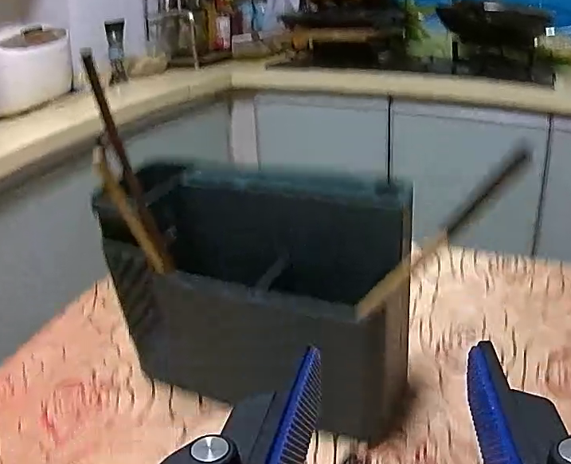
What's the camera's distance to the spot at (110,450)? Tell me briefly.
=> It's about 32 cm away.
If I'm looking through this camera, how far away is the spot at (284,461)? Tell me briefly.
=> Depth: 8 cm.
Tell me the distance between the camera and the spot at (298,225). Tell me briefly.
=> Looks like 30 cm.
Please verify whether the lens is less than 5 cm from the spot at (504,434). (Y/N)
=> N
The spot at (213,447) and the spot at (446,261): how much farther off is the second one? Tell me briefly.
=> by 44 cm
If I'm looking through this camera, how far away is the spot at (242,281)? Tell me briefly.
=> It's roughly 34 cm from the lens.
